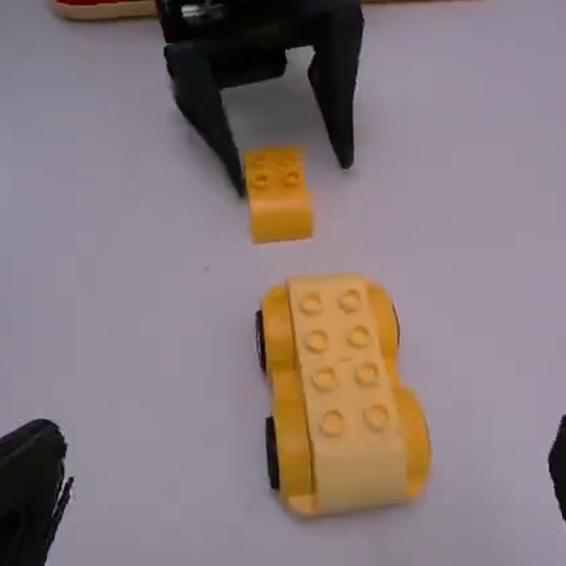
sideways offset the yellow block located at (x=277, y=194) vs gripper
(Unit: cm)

1.7 cm left

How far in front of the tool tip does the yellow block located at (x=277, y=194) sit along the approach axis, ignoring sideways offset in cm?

18.4 cm

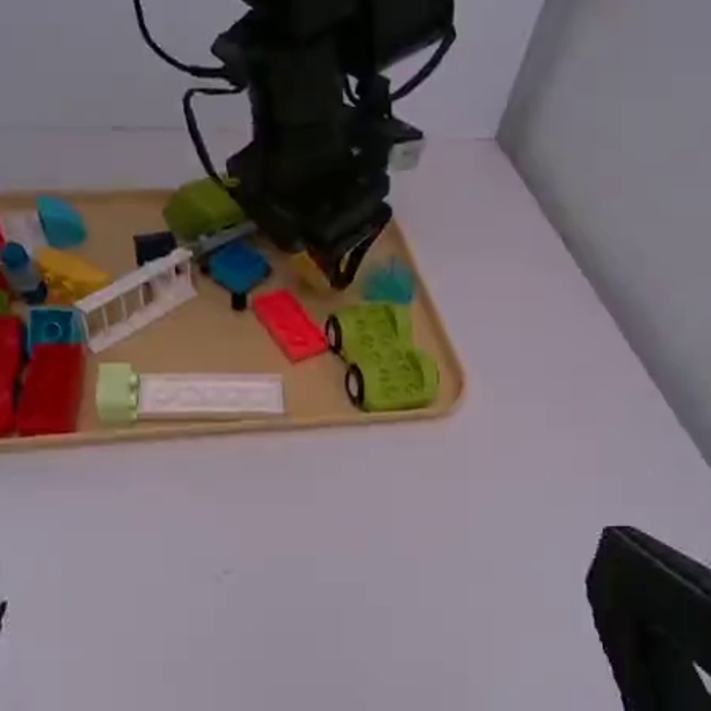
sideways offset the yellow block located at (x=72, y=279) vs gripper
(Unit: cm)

16.3 cm left

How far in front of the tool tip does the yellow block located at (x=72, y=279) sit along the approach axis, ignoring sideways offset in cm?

35.7 cm

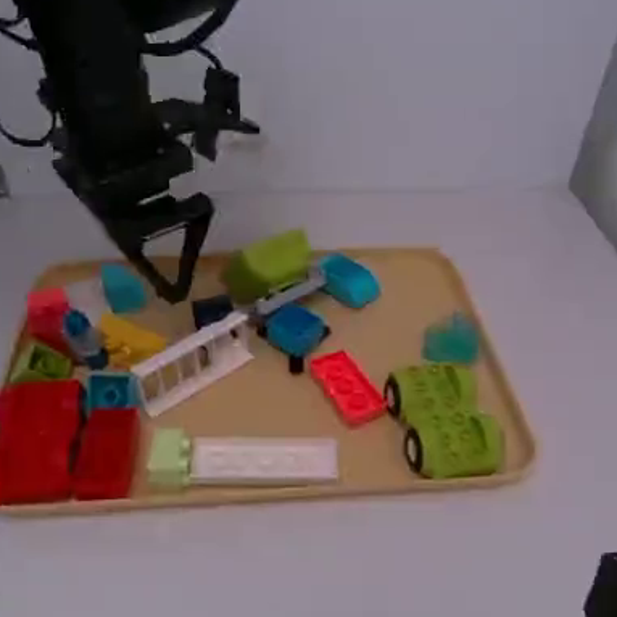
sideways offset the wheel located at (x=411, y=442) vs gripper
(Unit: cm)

8.2 cm right

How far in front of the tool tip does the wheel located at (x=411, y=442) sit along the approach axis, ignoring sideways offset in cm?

29.0 cm

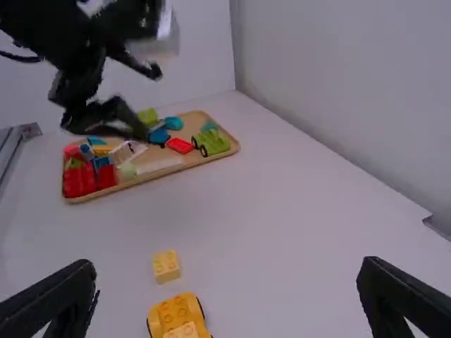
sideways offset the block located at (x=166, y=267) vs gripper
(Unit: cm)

8.0 cm left

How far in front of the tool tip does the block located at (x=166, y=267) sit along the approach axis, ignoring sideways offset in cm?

19.9 cm

